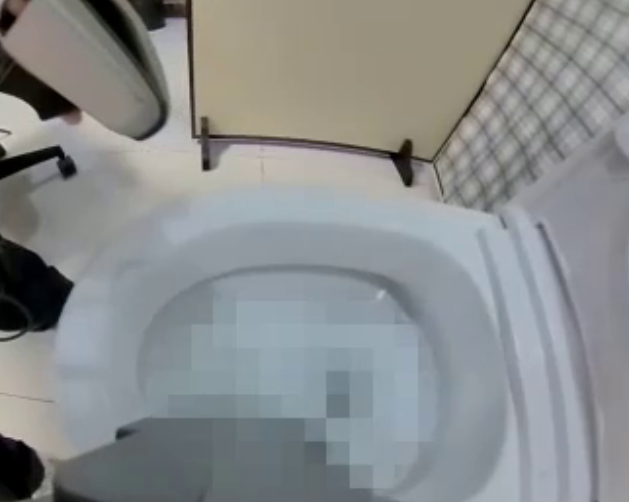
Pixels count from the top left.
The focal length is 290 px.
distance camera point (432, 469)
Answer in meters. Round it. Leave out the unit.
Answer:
0.27
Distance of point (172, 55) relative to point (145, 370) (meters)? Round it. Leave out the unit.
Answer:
1.47
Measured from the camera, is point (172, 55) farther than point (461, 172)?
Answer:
yes
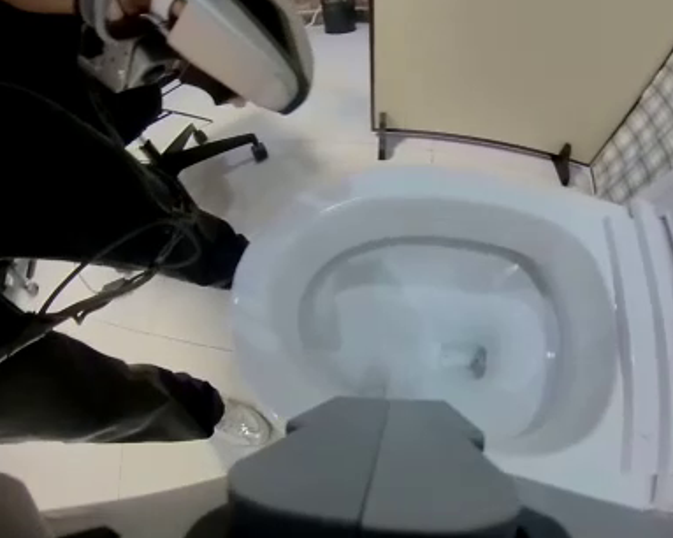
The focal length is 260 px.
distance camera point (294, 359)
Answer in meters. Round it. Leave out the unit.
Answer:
0.26
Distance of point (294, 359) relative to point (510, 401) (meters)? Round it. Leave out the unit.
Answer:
0.31
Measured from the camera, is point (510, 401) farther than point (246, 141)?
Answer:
no
